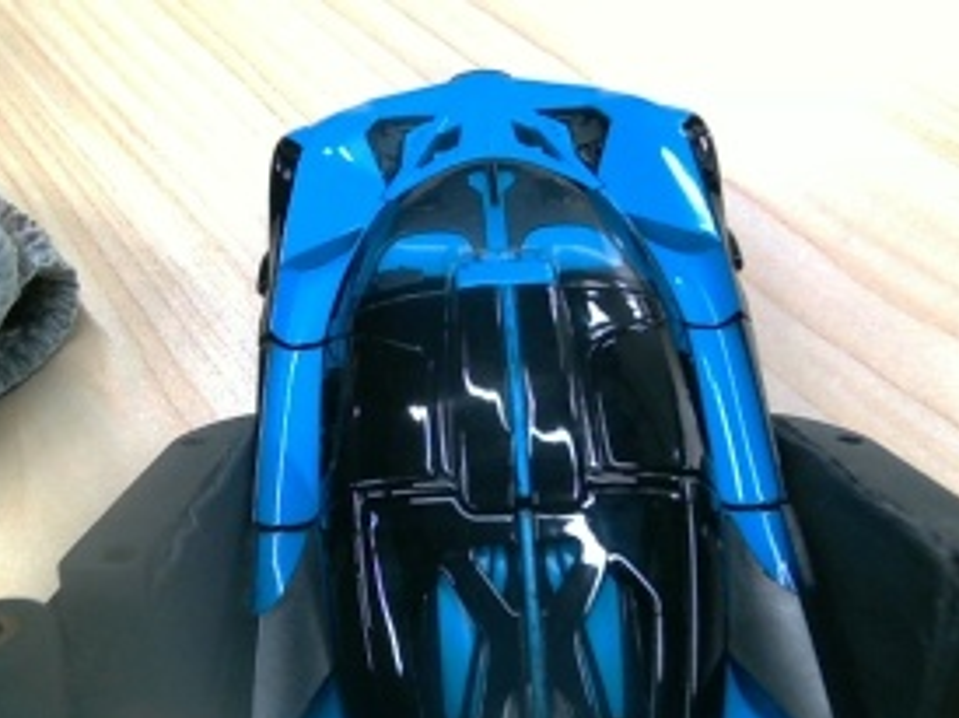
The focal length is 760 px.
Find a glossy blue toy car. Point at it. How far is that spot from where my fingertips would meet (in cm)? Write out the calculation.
Where the fingertips would meet: at (507, 463), depth: about 11.2 cm
Glossy blue toy car: at (523, 488), depth: about 6.6 cm
Forward = object depth - fingertip depth = 6.6 - 11.2 = -4.6 cm
Right of the fingertips: about -0.2 cm
Down from the fingertips: about -0.1 cm
Straight-line distance = sqrt(forward^2 + right^2 + down^2) = sqrt((-4.6)^2 + (-0.2)^2 + (-0.1)^2) = 4.6 cm
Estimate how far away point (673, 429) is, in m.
0.07
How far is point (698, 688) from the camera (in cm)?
7.1
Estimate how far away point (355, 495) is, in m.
0.07
